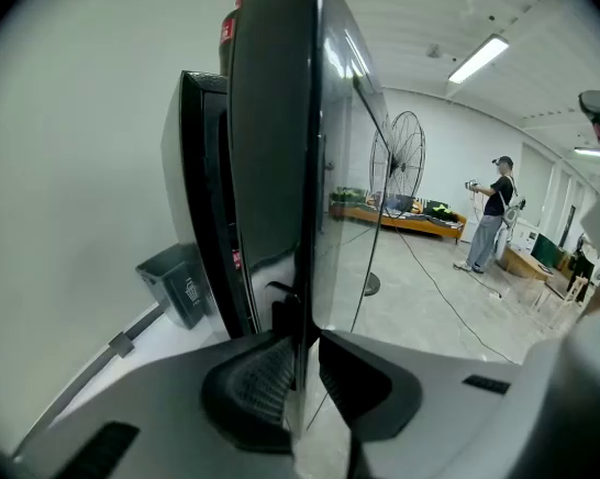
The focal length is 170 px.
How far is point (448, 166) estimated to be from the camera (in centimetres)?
231.0

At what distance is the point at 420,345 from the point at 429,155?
10.395ft

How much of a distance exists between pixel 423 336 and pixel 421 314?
8.56 inches

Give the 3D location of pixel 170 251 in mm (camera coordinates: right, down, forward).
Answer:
(-538, 41, 591)

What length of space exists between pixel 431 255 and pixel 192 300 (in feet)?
8.30

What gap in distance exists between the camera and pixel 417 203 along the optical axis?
2594 millimetres

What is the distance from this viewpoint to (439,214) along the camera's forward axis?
2.28 meters

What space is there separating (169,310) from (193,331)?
126 millimetres

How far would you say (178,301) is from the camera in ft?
1.57

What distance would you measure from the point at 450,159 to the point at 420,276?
99.97 inches

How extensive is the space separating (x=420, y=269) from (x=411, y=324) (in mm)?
861

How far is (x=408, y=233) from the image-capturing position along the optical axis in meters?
2.49

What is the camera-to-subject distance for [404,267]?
5.300 ft

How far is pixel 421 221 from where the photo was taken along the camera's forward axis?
2.25 metres

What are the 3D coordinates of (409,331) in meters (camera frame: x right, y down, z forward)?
(0.765, 0.636, 0.920)

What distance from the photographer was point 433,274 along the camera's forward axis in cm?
148.4

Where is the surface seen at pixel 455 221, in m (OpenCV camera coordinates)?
(2.582, -0.348, 2.127)

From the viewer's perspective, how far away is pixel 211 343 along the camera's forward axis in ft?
1.66
